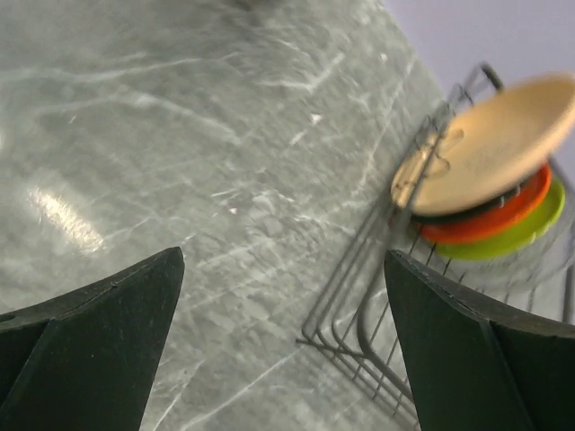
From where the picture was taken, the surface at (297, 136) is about 38.6 cm away.
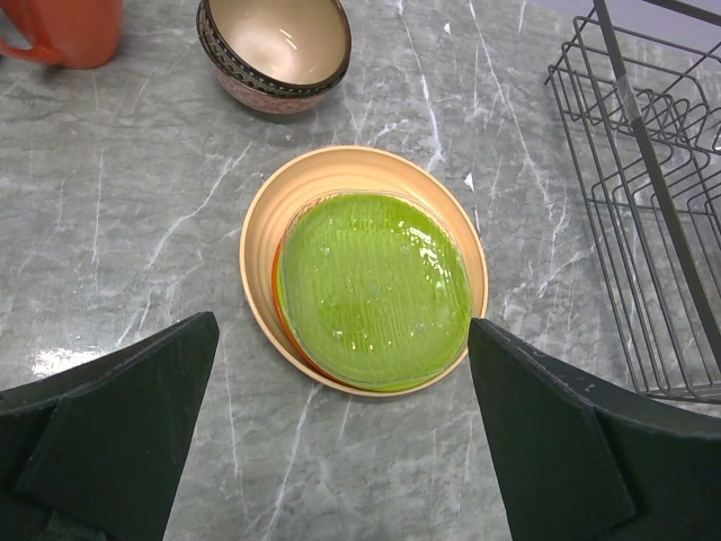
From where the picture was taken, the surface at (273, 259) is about 32.4 cm away.
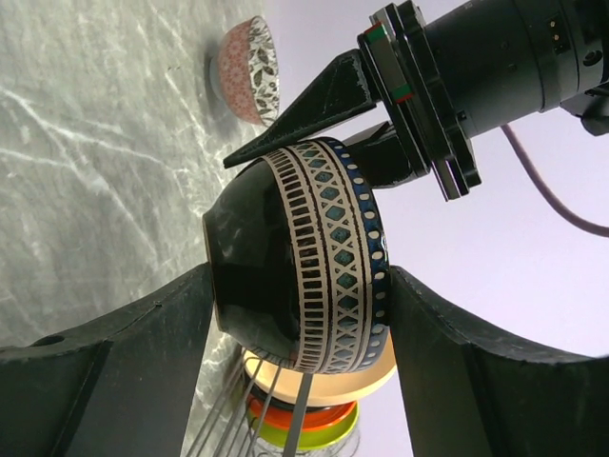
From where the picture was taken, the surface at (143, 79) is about 29.0 cm away.
